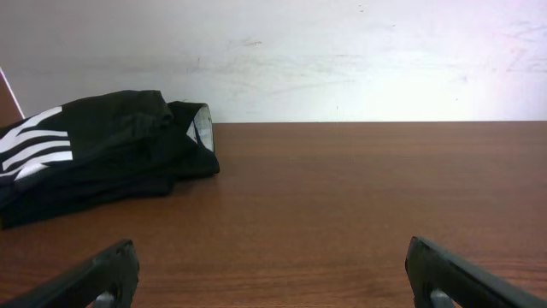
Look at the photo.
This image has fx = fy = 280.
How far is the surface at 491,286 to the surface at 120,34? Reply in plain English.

Close to 649 millimetres.

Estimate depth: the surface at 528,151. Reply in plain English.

The depth is 506 millimetres.

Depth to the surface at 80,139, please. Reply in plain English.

I'd say 385 millimetres.

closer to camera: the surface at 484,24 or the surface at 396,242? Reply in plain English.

I'd say the surface at 396,242.

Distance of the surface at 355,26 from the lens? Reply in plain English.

Estimated at 535 millimetres.

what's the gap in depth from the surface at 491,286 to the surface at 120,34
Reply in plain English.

The surface at 120,34 sits 478 millimetres further back.

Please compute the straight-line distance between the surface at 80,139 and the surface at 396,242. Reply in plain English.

The distance is about 436 millimetres.

